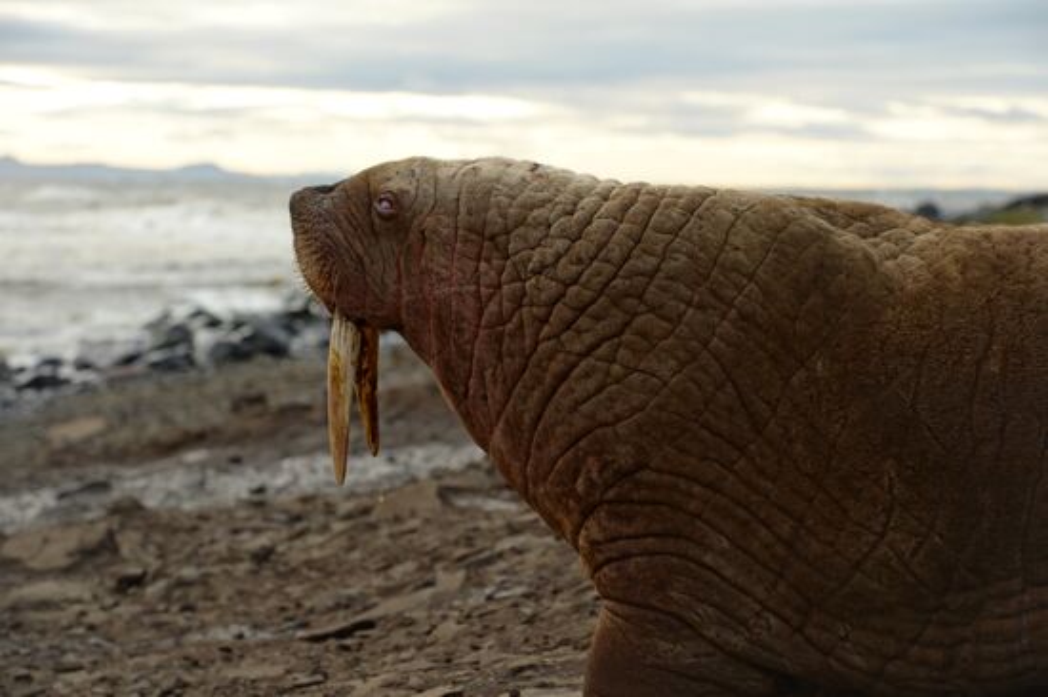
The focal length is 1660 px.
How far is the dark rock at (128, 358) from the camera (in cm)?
1959.4
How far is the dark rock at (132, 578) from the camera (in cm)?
910.9
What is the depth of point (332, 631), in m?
7.69
